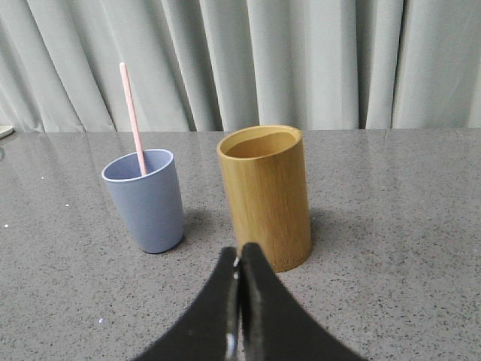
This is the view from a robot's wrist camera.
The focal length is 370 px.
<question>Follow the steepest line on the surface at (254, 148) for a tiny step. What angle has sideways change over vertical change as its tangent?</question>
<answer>4 degrees</answer>
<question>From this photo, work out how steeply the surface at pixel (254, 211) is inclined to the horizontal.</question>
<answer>89 degrees</answer>
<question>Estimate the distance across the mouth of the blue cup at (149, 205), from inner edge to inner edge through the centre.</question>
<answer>7.4 cm</answer>
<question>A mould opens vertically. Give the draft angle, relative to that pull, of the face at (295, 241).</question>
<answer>2 degrees</answer>
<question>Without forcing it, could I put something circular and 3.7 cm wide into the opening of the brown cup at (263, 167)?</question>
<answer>Yes</answer>
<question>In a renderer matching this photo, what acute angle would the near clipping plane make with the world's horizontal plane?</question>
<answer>62 degrees</answer>
